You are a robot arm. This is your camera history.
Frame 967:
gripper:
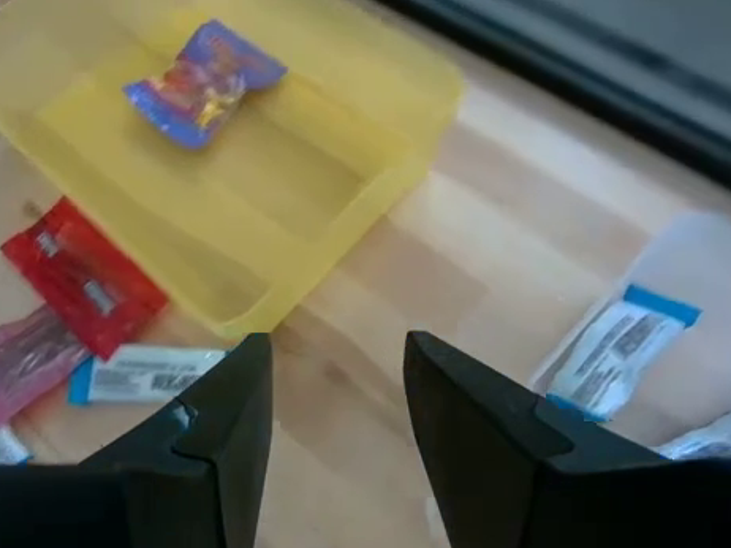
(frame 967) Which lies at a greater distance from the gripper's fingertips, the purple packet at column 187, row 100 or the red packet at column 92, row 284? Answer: the purple packet
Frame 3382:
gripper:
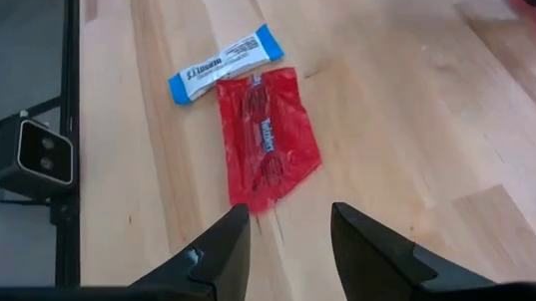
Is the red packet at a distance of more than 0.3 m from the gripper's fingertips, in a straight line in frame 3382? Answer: nope
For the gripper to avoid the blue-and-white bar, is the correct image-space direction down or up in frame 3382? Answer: down
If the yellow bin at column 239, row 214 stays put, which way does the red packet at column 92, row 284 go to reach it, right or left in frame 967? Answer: right
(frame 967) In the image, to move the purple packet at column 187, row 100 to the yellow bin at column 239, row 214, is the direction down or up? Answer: down
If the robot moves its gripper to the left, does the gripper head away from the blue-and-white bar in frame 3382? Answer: nope
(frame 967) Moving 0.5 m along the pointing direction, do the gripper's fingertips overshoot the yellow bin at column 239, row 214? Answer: yep
